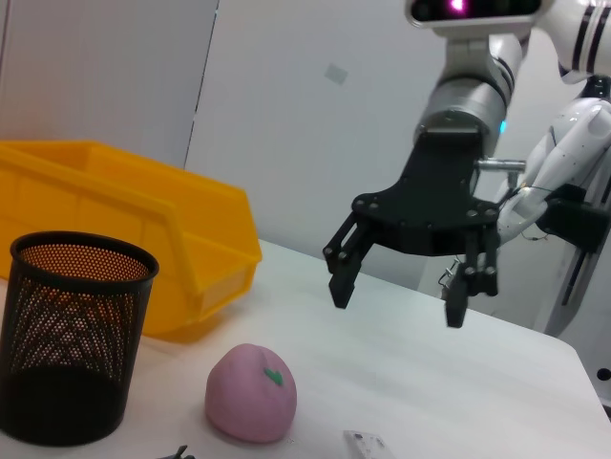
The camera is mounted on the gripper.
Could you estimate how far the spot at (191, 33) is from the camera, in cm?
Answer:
It's roughly 81.6 cm from the lens.
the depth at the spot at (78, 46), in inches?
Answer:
Depth: 23.6 in.
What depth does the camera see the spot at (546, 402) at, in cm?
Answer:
Looks like 57.5 cm.
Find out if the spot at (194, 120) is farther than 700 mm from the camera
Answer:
Yes
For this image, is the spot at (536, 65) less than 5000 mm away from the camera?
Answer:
Yes
